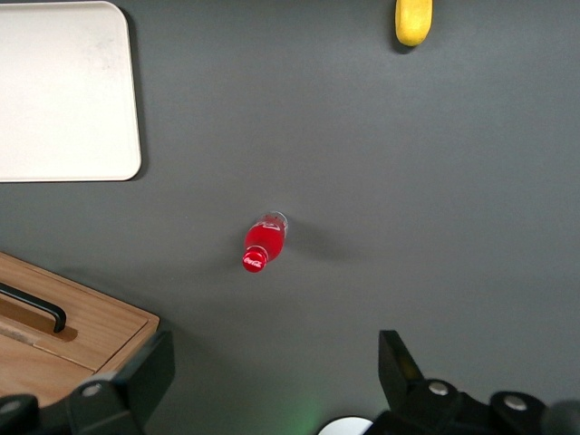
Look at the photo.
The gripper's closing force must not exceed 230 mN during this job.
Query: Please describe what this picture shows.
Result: The picture shows a grey surface with a small red bottle near the middle, a white rectangular tray at the upper left, a yellow object at the top right, a wooden cabinet with a black handle at the lower left, and black gripper parts along the bottom edge.
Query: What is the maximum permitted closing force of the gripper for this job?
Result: 230 mN
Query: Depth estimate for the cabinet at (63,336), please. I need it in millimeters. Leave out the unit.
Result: 493
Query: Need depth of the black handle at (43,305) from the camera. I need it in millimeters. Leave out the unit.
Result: 501
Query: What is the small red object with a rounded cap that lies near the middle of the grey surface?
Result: A small bottle
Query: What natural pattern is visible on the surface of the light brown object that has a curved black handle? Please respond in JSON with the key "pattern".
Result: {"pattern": "wood grain"}
